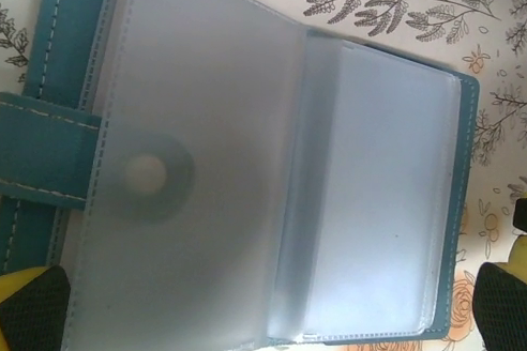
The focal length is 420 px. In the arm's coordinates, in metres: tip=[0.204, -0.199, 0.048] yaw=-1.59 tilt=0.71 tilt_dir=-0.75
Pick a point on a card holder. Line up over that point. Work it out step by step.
Card holder: pixel (271, 164)
Going straight down, the gripper lands at: (228, 262)
Gap right in the image ≈ 0.014 m
Gap up in the image ≈ 0.027 m
Image right, in the arm's axes = (cos(yaw), sin(yaw)) = (cos(-1.59), sin(-1.59)) = (-0.019, -1.000)
Image up, in the arm's axes = (-sin(yaw), cos(yaw)) = (1.000, -0.019)
Move = gap right · image right + gap up · image up = 0.014 · (-0.019, -1.000) + 0.027 · (1.000, -0.019) = (0.027, -0.015) m
New position = tip + move = (0.204, -0.199) + (0.027, -0.015) = (0.231, -0.214) m
Length of the move = √(0.027² + (-0.015)²) = 0.031 m
Lined up to begin with (within 0.02 m)? 0.031 ≥ 0.02, so no
